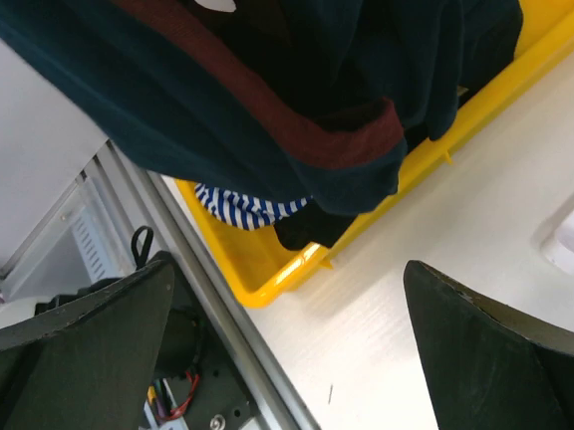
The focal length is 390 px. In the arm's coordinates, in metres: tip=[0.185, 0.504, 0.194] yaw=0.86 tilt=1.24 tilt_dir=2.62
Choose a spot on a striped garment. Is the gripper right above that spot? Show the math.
Striped garment: pixel (245, 212)
Where the gripper would land: (401, 309)
Offset right in the image ≈ -0.114 m
Offset up in the image ≈ 0.082 m
Image right, in the arm's axes = (cos(yaw), sin(yaw)) = (cos(0.86), sin(0.86)) = (0.652, 0.758)
Image up, in the arm's axes = (-sin(yaw), cos(yaw)) = (-0.758, 0.652)
Move = offset right × image right + offset up × image up = -0.114 × (0.652, 0.758) + 0.082 × (-0.758, 0.652) = (-0.136, -0.033) m
Goal = tip + move = (0.185, 0.504) + (-0.136, -0.033) = (0.049, 0.471) m
Length of the move = √((-0.136)² + (-0.033)²) = 0.140 m
Lined up (within 0.02 m)? 0.140 ≥ 0.02, so no
